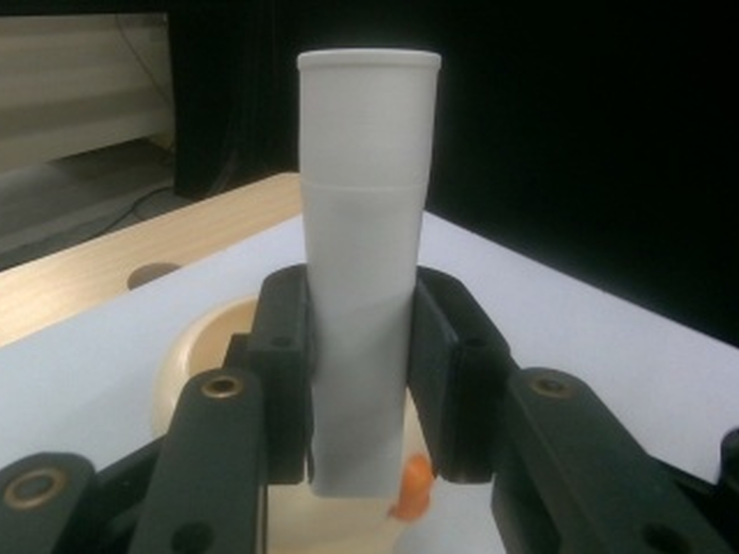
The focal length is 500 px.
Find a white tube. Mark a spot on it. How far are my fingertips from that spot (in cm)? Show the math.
Where the fingertips would meet: at (355, 305), depth ~ 11.2 cm
White tube: at (366, 248), depth ~ 8.6 cm
Forward = object depth - fingertip depth = 8.6 - 11.2 = -2.6 cm
Right of the fingertips ~ -0.1 cm
Down from the fingertips ~ -1.1 cm
Total distance = sqrt(forward**2 + right**2 + down**2) = sqrt((-2.6)**2 + (-0.1)**2 + (-1.1)**2) = 2.8 cm
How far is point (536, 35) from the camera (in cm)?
58.9
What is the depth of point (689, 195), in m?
0.558
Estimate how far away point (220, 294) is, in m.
0.353
